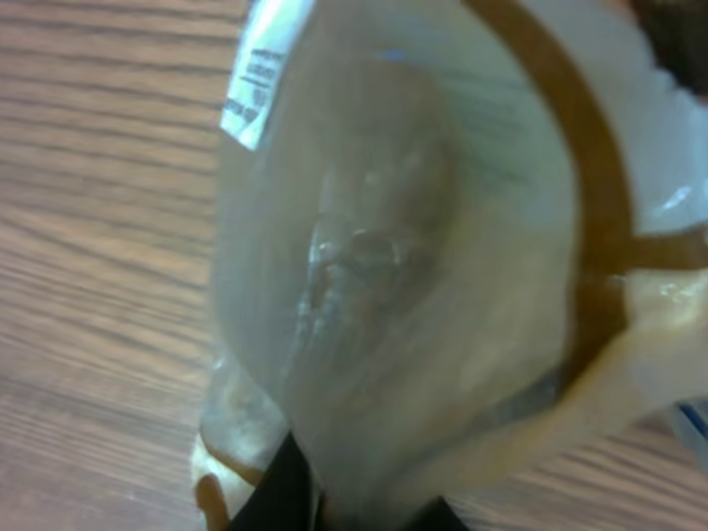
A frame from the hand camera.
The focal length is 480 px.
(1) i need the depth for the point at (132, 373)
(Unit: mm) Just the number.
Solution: 187
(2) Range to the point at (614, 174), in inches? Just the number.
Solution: 5.7
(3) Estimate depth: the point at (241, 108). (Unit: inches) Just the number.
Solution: 5.9
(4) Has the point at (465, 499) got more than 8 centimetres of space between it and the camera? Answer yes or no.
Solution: Yes
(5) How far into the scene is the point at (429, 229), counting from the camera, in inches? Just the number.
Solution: 6.0
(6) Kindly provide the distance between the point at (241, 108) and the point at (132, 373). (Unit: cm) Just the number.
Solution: 11.1
